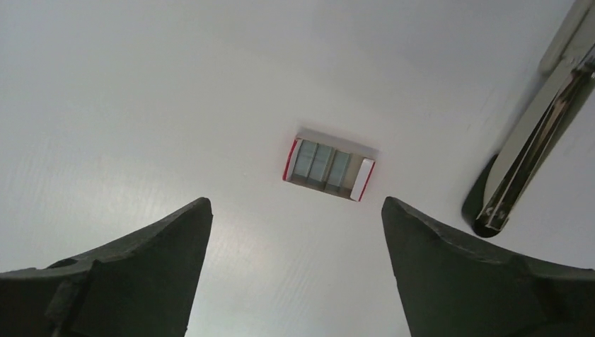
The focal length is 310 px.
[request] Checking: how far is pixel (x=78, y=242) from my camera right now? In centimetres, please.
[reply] 27.2 cm, roughly.
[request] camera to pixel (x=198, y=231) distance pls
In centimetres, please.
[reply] About 13.0 cm.
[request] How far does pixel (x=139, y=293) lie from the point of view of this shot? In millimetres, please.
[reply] Approximately 82 mm.
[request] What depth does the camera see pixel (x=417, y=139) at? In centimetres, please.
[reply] That's 25.1 cm.
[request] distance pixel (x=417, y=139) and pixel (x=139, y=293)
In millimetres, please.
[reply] Somewhere around 229 mm.
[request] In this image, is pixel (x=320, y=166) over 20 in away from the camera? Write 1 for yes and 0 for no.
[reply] 0
